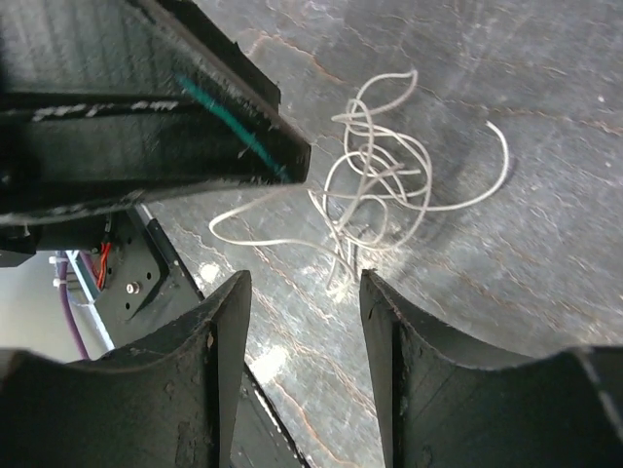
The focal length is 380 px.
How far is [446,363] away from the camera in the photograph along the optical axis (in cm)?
6.3

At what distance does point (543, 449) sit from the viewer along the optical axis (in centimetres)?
4.0

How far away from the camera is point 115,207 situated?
95 mm

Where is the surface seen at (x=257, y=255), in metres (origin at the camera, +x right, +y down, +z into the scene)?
(-0.036, 0.015, 0.265)

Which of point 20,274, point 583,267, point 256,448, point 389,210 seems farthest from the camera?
point 20,274

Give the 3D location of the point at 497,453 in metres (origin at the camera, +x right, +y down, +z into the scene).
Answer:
(0.025, 0.029, 0.050)

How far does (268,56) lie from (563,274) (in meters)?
0.222

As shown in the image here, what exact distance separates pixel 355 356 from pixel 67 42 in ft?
0.658

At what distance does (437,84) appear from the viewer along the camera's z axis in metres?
0.202

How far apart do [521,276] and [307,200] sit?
0.420 ft

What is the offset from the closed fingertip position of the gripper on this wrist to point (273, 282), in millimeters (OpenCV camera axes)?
(-23, 14, 109)

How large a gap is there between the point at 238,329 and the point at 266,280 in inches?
5.50

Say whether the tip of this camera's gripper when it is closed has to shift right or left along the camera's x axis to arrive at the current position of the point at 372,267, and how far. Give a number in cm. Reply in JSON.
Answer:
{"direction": "right", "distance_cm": 3.8}

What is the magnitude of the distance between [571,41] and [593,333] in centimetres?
13.2

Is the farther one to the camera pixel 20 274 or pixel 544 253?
pixel 20 274

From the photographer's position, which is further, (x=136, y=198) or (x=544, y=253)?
(x=544, y=253)

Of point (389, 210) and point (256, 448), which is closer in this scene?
point (389, 210)

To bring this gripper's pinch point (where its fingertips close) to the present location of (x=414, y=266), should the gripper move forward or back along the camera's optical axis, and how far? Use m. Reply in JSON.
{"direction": "forward", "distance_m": 0.059}

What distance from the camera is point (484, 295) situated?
0.621 ft

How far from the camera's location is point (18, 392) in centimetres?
3.5

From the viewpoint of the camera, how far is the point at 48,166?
0.092 meters

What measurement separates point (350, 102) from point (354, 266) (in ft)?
0.323

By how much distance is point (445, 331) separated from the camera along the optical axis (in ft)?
0.288

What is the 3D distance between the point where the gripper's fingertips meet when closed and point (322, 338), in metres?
0.100

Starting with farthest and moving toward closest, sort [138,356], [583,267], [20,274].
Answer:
[20,274] → [583,267] → [138,356]

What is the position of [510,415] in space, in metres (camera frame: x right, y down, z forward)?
(0.025, 0.022, 0.046)

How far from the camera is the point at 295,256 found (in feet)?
0.816
